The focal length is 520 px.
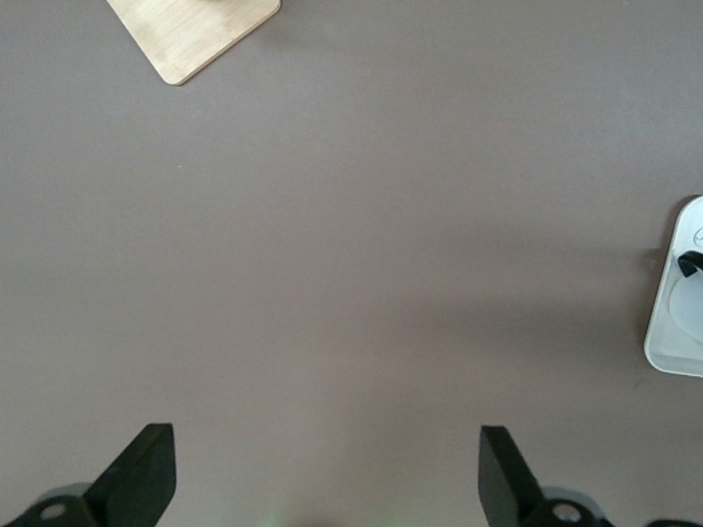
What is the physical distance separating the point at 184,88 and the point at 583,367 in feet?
1.934

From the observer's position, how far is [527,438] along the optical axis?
665 millimetres

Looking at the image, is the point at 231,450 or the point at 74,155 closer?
the point at 74,155

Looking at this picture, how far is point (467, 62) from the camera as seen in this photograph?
578 millimetres

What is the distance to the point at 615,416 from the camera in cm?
65.4

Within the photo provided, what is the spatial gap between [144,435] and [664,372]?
67.7cm

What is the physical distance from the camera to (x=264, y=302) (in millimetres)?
643

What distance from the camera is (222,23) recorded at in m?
0.572

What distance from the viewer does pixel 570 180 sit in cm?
59.9

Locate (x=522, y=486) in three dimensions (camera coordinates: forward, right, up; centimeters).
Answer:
(11.7, 3.9, -5.1)

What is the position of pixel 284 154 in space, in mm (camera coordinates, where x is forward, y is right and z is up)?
(607, -78, 128)

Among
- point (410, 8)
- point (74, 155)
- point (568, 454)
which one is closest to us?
point (410, 8)

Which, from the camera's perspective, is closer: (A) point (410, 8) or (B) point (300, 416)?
(A) point (410, 8)

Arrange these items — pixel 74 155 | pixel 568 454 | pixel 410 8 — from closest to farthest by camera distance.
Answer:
pixel 410 8, pixel 74 155, pixel 568 454

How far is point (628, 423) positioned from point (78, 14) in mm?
831

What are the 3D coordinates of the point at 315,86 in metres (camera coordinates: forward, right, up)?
(0.590, -0.041, 0.203)

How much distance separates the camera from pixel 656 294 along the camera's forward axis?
61.9 centimetres

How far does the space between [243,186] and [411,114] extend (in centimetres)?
21.4

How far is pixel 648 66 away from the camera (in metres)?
0.570

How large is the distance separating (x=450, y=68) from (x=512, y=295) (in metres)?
0.277

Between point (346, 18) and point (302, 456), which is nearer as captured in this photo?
point (346, 18)

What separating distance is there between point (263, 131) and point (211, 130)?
6.1 cm

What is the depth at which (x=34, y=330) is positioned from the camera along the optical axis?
66.4 centimetres
